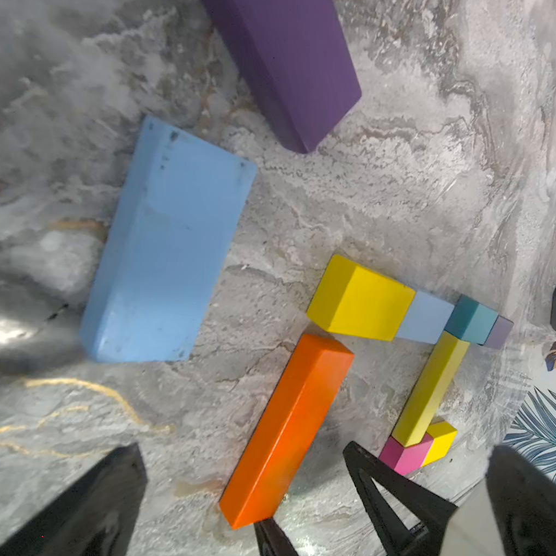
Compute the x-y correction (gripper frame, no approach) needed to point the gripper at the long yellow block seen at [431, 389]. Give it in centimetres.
Right by 8.9cm / down by 11.8cm.
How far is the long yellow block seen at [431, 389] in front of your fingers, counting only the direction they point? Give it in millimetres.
About 145mm.
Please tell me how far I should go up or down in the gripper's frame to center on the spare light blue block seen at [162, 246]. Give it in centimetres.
Up by 4.8cm.
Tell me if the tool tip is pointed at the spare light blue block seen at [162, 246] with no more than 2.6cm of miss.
No.
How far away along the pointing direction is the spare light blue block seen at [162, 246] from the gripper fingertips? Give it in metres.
About 0.025m.
